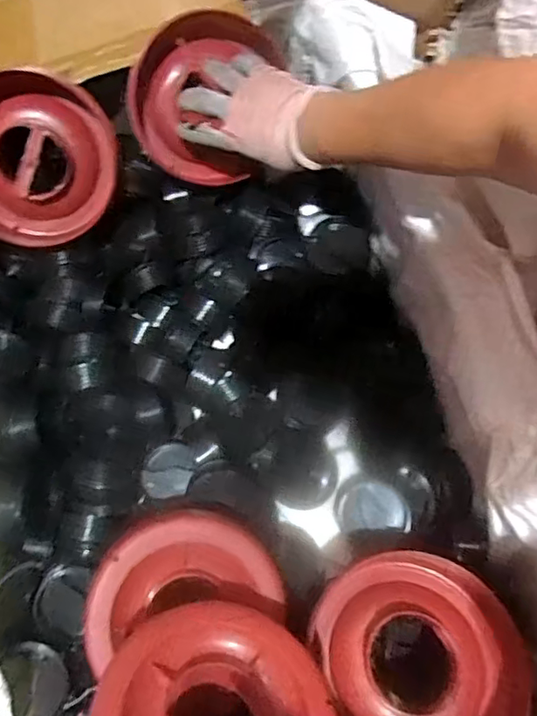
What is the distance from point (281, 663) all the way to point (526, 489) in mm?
206

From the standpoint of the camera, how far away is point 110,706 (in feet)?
1.17

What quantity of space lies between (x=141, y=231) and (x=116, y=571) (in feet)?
1.13

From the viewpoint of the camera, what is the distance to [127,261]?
606 mm

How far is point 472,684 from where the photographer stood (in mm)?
447

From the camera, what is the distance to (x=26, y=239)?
0.56 m

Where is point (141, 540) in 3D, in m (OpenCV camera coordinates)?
(-0.101, 0.145, 0.444)

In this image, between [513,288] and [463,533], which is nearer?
[513,288]

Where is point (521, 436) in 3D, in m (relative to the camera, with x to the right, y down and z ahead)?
(0.177, 0.055, 0.413)

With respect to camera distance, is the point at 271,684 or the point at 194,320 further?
the point at 194,320

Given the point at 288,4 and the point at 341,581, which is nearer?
the point at 341,581

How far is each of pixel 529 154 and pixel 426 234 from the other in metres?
0.17

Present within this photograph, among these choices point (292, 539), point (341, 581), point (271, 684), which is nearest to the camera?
point (271, 684)

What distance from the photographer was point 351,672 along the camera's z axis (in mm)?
464

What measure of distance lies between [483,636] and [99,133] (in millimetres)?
560

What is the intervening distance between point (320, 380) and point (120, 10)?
44.9 centimetres

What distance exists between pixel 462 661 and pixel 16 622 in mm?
358

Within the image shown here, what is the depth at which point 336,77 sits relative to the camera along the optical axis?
1.888 feet

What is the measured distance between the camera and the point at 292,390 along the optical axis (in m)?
0.58

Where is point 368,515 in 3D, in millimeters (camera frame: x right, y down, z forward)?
(94, 150, 549)

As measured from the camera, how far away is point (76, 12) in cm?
59.4

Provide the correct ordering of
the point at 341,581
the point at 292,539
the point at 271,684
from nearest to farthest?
1. the point at 271,684
2. the point at 341,581
3. the point at 292,539

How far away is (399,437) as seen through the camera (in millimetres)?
570
